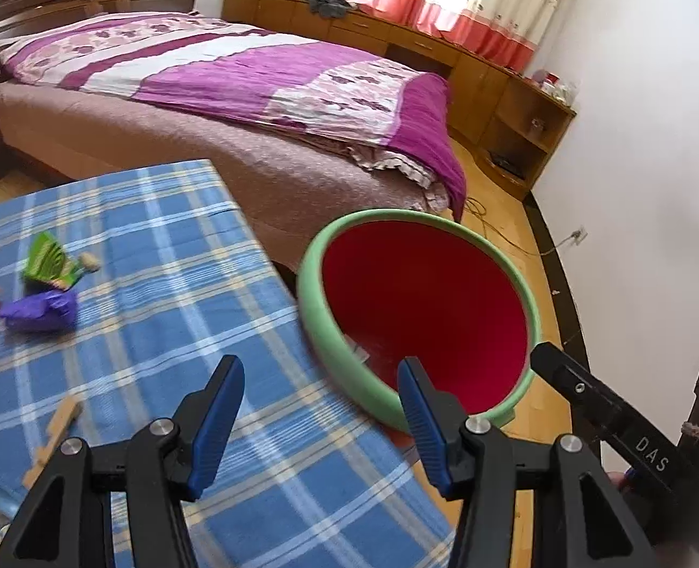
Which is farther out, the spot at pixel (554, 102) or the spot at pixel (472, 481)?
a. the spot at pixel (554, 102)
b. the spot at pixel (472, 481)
a

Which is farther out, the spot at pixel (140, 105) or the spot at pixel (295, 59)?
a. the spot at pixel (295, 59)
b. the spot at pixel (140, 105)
a

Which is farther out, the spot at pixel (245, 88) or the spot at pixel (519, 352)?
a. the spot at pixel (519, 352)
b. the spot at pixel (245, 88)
b

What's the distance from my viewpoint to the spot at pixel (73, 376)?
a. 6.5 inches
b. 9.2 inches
a

